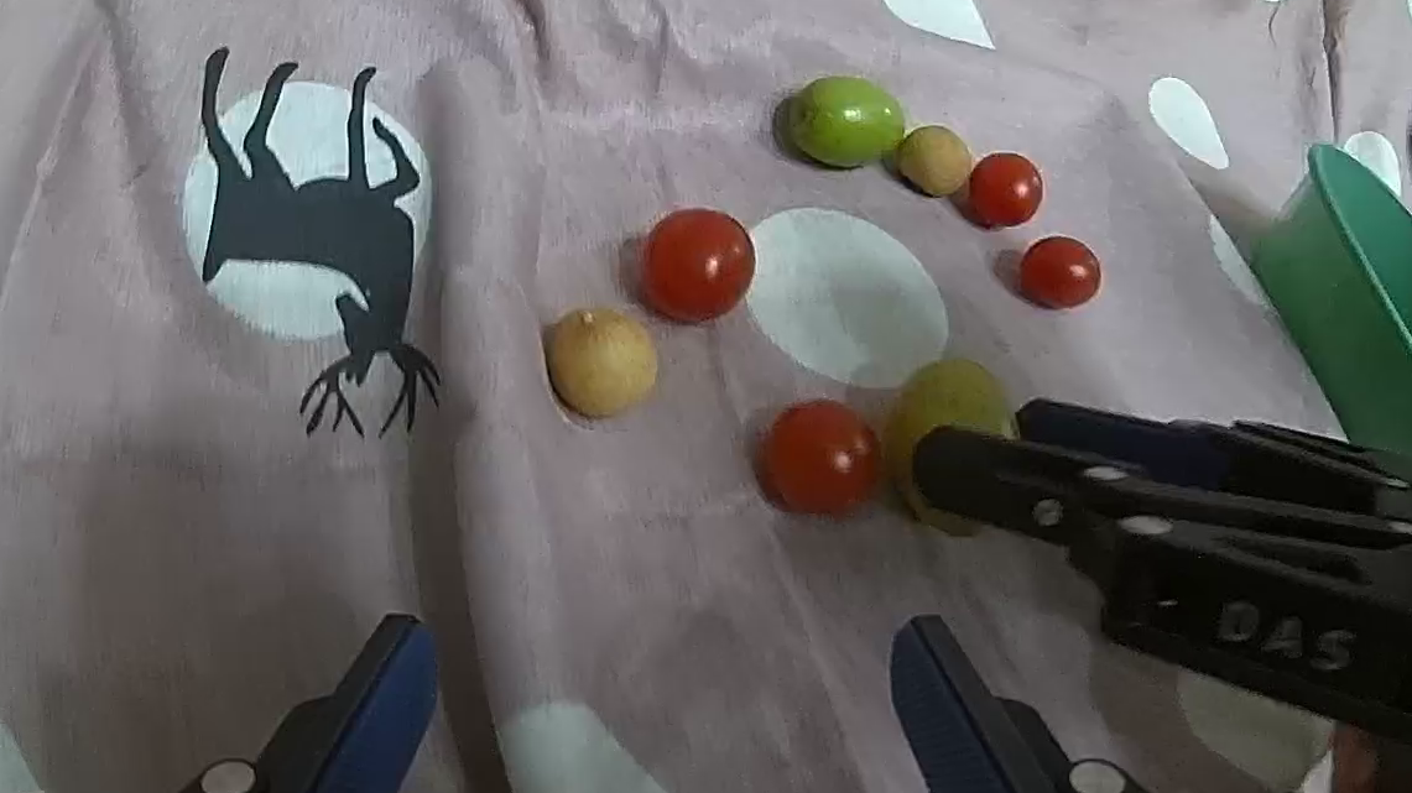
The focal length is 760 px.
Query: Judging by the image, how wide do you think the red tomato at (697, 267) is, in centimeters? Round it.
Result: 3
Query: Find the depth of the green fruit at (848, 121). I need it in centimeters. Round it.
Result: 24
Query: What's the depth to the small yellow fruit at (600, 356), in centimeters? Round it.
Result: 17
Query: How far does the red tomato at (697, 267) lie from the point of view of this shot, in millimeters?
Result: 194
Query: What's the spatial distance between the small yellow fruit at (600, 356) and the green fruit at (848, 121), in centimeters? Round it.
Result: 13
